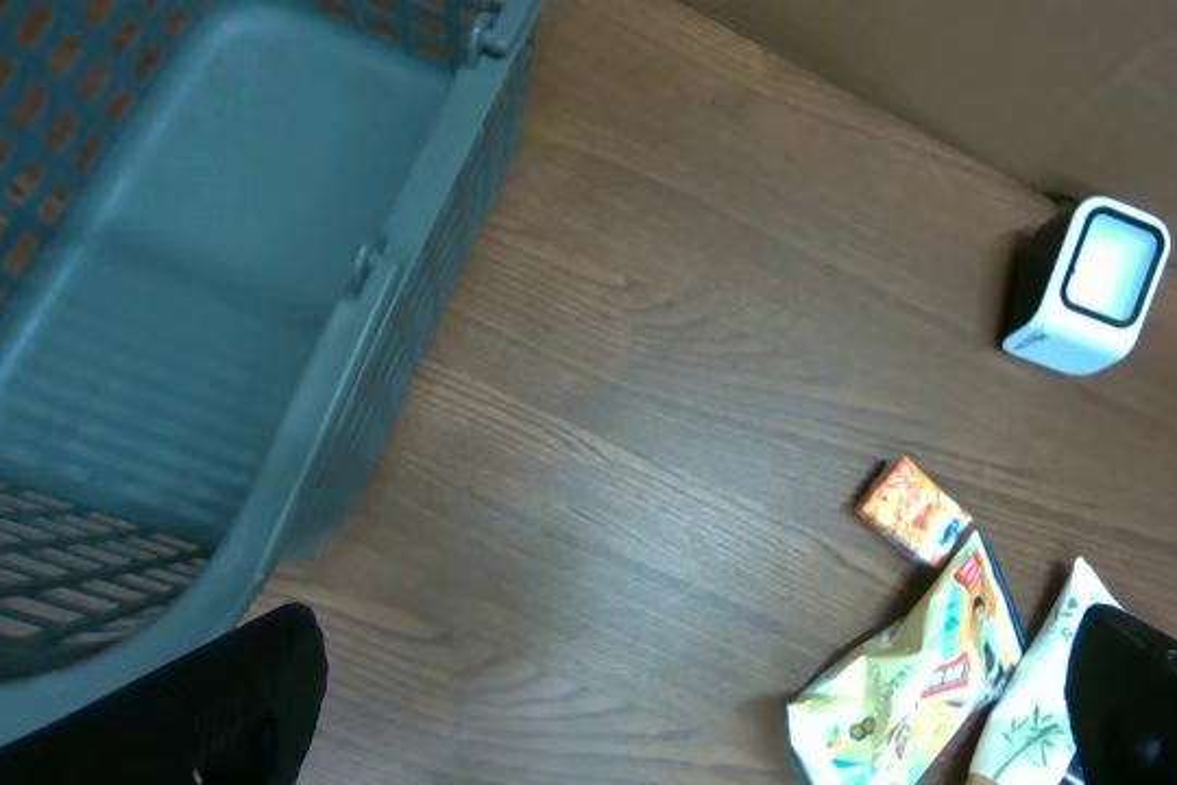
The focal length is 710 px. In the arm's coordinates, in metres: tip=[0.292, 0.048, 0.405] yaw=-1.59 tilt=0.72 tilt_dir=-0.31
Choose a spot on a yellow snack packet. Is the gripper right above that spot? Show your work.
Yellow snack packet: pixel (886, 707)
Where the gripper would land: (536, 575)
Offset right in the picture ≈ 0.234 m
Offset up in the picture ≈ -0.086 m
Picture right, in the arm's axes = (cos(yaw), sin(yaw)) = (cos(-1.59), sin(-1.59)) = (-0.019, -1.000)
Picture up, in the arm's axes = (-sin(yaw), cos(yaw)) = (1.000, -0.019)
Move = offset right · picture right + offset up · picture up = 0.234 · (-0.019, -1.000) + (-0.086) · (1.000, -0.019) = (-0.090, -0.232) m
New position = tip + move = (0.292, 0.048) + (-0.090, -0.232) = (0.202, -0.184) m
Length of the move = √((-0.090)² + (-0.232)²) = 0.249 m
Lined up (within 0.02 m)? 0.249 ≥ 0.02, so no
